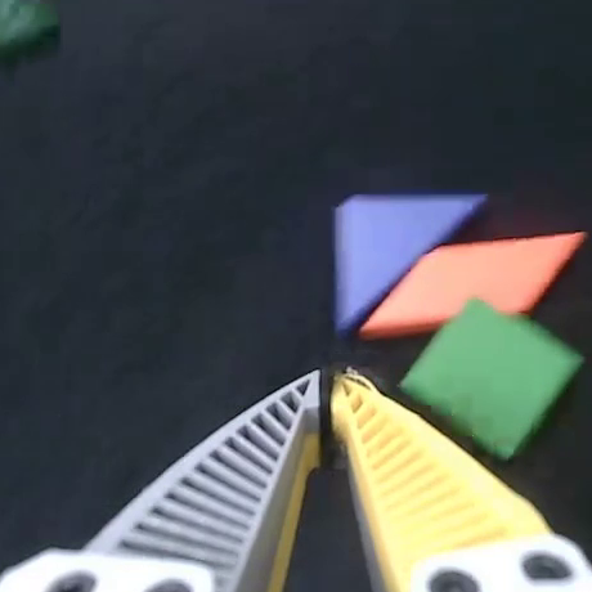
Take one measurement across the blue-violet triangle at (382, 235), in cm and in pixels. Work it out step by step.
Physical size ~ 3.1 cm
Edges: (347, 198), (411, 265)
Apparent size = sqrt((411 - 347)**2 + (265 - 198)**2) = 93 px
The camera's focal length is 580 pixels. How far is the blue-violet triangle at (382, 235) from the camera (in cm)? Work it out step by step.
Depth = focal length * physical size / apparent size = 580 * 3.1 / 93 = 19.3 cm
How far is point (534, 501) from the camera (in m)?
0.159
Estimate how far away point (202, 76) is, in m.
0.224
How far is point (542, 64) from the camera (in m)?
0.222
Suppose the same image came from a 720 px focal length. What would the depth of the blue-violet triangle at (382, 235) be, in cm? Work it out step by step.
Depth = focal length * physical size / apparent size = 720 * 3.1 / 93 = 24.0 cm
